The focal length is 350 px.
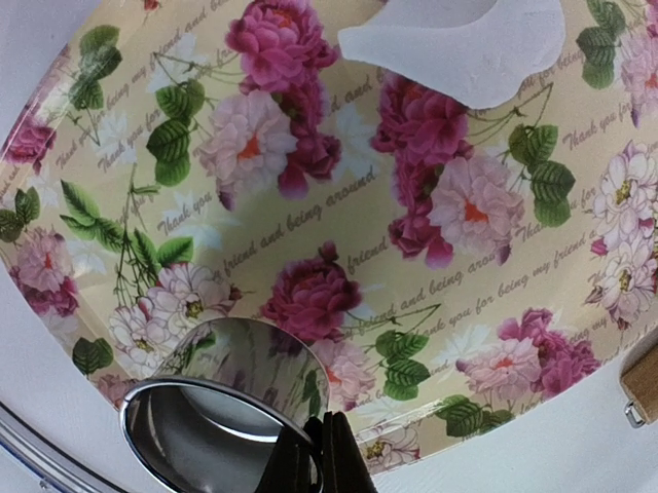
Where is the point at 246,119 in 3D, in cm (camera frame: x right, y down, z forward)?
(-2.3, -4.0, 10.4)

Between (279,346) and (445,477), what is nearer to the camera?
(279,346)

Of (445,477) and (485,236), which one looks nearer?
(485,236)

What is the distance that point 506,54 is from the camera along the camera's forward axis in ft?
0.268

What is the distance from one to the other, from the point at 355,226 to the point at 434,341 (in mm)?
53

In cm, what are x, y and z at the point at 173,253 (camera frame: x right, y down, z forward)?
(-5.5, 0.2, 12.3)

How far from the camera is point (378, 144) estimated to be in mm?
102

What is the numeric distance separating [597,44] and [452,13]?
56 mm

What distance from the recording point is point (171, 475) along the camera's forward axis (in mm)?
90

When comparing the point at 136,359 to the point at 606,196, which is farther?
the point at 136,359

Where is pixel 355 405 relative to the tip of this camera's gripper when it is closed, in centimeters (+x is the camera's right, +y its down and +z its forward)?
(1.2, 1.5, 4.4)

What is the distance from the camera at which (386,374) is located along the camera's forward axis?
13.0 centimetres

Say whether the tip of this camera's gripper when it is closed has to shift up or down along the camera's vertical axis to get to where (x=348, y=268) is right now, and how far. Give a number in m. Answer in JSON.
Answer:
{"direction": "up", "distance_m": 0.044}

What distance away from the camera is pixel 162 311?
0.435ft

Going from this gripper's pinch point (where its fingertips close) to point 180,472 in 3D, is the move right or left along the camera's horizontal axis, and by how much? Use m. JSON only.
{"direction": "left", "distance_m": 0.048}

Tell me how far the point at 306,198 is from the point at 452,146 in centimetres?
4.8

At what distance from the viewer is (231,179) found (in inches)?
4.36

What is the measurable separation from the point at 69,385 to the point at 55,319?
65mm

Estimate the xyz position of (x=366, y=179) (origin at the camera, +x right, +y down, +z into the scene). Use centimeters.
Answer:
(1.4, -2.1, 10.6)

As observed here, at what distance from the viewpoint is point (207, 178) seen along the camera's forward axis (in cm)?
11.1

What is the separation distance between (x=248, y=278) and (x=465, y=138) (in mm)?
85

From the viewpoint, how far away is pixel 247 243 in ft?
0.385

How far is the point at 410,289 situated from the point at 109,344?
0.458ft

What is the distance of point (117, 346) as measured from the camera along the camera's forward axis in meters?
0.145

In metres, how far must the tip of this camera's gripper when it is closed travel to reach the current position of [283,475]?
0.032
